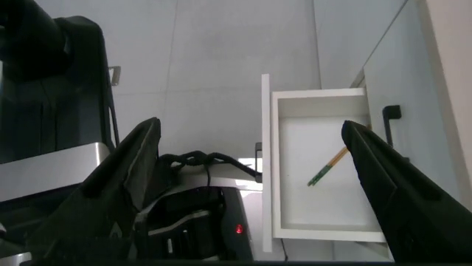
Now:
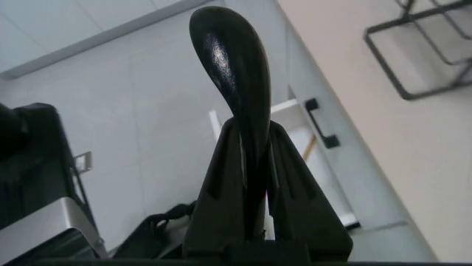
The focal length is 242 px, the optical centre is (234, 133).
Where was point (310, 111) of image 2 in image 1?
[388, 120]
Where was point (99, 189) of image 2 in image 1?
[122, 107]
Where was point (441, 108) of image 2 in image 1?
out of view
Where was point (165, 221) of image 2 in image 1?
[180, 164]
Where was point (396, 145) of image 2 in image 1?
out of view
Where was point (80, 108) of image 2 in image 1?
[117, 17]
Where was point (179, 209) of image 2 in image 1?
[196, 157]
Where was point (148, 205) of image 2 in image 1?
[165, 137]
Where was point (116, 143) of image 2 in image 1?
[147, 66]
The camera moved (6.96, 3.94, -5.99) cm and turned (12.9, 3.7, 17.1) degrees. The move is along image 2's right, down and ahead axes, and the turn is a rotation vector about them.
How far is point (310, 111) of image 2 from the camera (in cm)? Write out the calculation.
Same point in image 1: (388, 120)
Lens distortion: small
Corrected for the turn = (388, 120) rotated by (-12.9, -3.7, -17.1) degrees = (364, 133)
Shift in x = 364 - 310 = 54 px
Pixels from centre = 364 - 234 = 130 px
Depth = (focal length · move right - pixels from centre · move ahead) / shift = (242 · 6.96 - 130 · (-5.99)) / 54 = (1684.32 - (-778.7)) / 54 = 2463.02 / 54 = 45.6 cm
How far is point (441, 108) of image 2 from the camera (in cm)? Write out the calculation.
Same point in image 1: out of view, so can't triangulate
Estimated depth ≈ 28.6 cm
